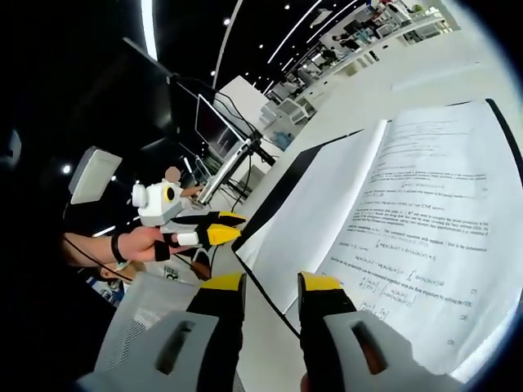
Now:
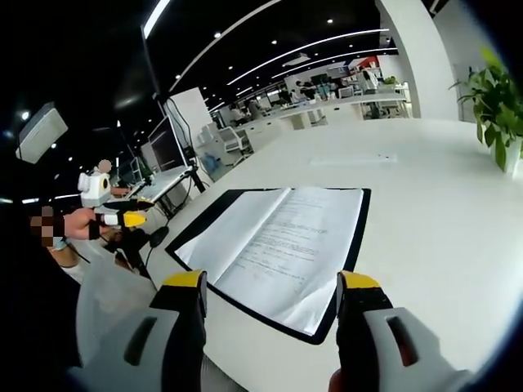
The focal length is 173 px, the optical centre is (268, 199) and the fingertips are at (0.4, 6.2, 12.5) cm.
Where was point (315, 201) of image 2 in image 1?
[435, 126]
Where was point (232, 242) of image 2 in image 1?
[318, 221]
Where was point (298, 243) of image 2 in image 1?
[446, 212]
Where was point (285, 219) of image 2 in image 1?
[403, 165]
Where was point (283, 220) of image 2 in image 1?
[399, 167]
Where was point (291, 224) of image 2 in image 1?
[418, 173]
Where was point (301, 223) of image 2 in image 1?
[434, 167]
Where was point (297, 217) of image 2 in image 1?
[423, 158]
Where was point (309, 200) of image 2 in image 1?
[426, 127]
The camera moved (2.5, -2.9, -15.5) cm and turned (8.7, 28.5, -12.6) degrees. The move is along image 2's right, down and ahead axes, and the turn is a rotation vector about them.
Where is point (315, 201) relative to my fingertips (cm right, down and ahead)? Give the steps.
Match in image 1: (435, 126)
Lens distortion: too large to triangulate
Estimated depth ≈ 36.0 cm
Right of the camera ≈ 10.0 cm
Down from the camera ≈ 0.3 cm
Offset = (right, down, depth) - fingertips = (10.0, 0.3, 36.0) - (0.4, 6.2, 12.5) = (9.6, -5.9, 23.5) cm
Between the fingers? no
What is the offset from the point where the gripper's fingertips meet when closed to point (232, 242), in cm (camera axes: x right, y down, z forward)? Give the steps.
Match in image 1: (318, 221)
Lens distortion: too large to triangulate
Estimated depth ≈ 35.2 cm
Right of the camera ≈ -7.6 cm
Down from the camera ≈ 8.9 cm
Offset = (right, down, depth) - fingertips = (-7.6, 8.9, 35.2) - (0.4, 6.2, 12.5) = (-8.0, 2.7, 22.7) cm
Between the fingers? no
